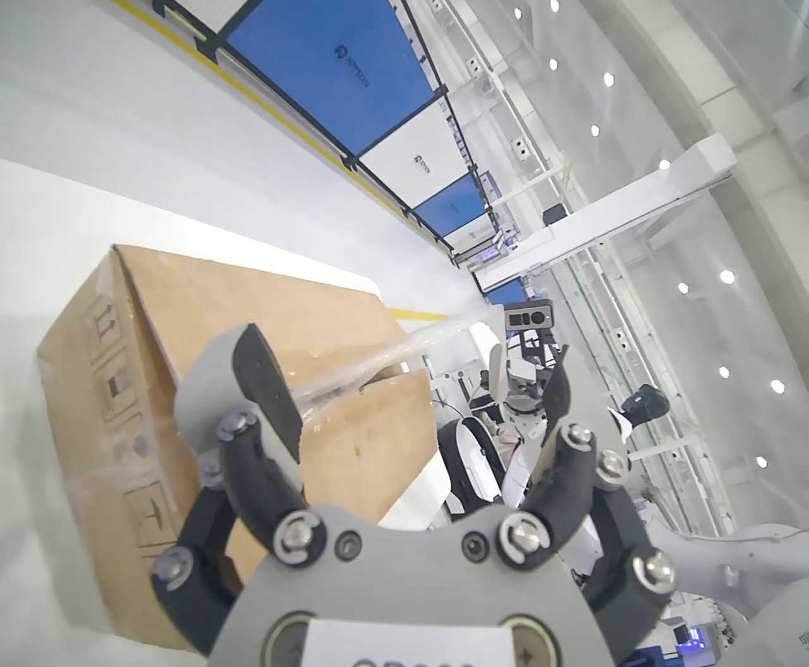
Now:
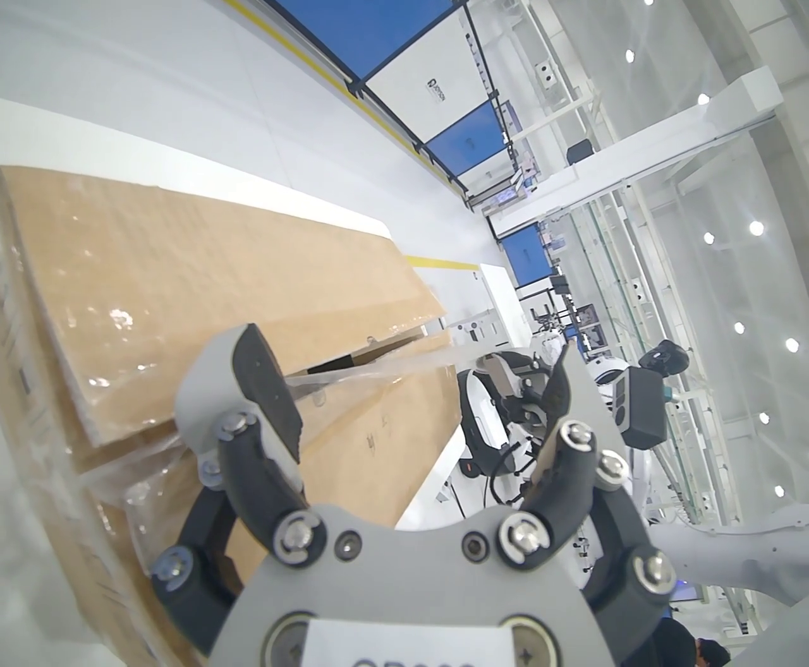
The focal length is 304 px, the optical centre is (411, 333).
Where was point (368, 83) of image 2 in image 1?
[361, 159]
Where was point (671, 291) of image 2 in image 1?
[653, 339]
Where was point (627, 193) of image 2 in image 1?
[601, 250]
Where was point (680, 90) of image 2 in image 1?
[643, 157]
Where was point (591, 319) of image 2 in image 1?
hidden
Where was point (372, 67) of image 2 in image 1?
[365, 145]
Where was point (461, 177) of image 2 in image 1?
[447, 237]
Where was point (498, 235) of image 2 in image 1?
[484, 289]
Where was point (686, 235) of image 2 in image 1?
[662, 286]
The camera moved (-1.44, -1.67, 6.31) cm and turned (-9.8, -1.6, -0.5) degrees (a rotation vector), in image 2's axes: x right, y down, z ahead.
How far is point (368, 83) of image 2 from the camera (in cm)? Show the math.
In image 1: (361, 159)
Lens distortion: too large to triangulate
Estimated depth ~ 270.1 cm
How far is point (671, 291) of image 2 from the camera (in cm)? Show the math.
In image 1: (653, 339)
Lens distortion: too large to triangulate
Estimated depth ~ 530.5 cm
